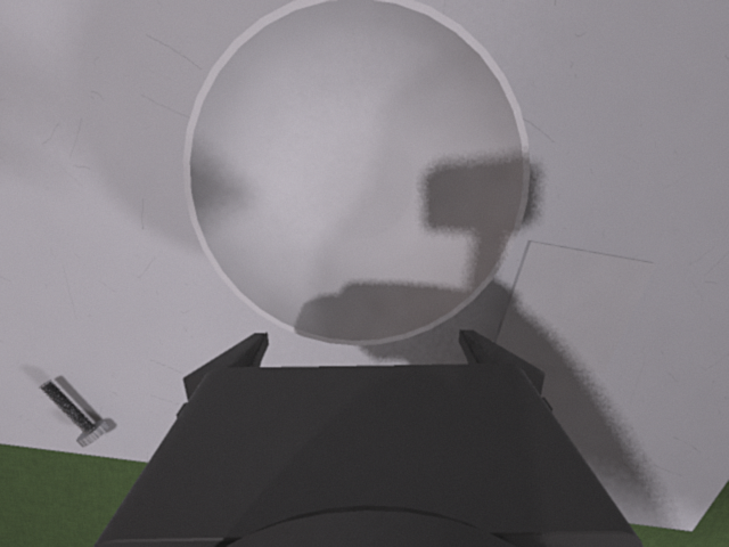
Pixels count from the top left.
0.36 meters: is the bowl located at (357, 169) farther than that from the camera? Return JSON. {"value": false}
Which one is more distant from the lens: the spot at (670, 196) or the bolt located at (75, 415)? Return JSON. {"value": "bolt located at (75, 415)"}
How far into the scene is the spot at (122, 282), counting from the camera in m? Return JSON. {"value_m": 0.235}
What depth does the camera see the spot at (26, 33) at in m? Return JSON. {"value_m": 0.188}
Tell me how far into the scene the spot at (628, 15) sits, measured from the camera. Use m. Return JSON. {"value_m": 0.188}
Estimate the distance from the camera to the spot at (316, 120). Use m. Return JSON. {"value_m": 0.199}
camera to the spot at (432, 256) distance pls
Use m. Return JSON. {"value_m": 0.213}
Please estimate how far the spot at (316, 120) lies from the bowl located at (357, 169). Use m. Return JSON. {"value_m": 0.034}
